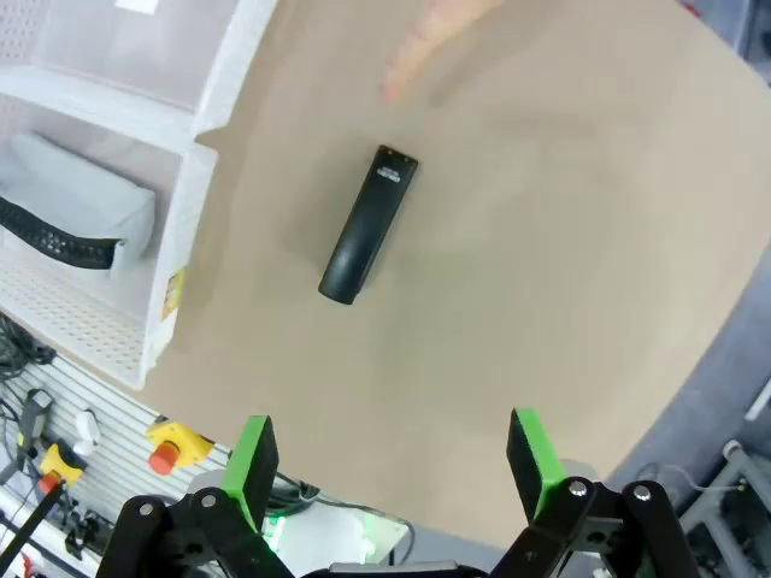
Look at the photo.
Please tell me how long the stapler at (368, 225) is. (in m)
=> 0.116 m
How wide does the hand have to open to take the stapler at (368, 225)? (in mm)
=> 29 mm
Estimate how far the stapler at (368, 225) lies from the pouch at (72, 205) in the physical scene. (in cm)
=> 27.0 cm
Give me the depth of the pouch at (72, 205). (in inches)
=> 12.3 in
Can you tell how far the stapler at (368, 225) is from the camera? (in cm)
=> 29.6 cm
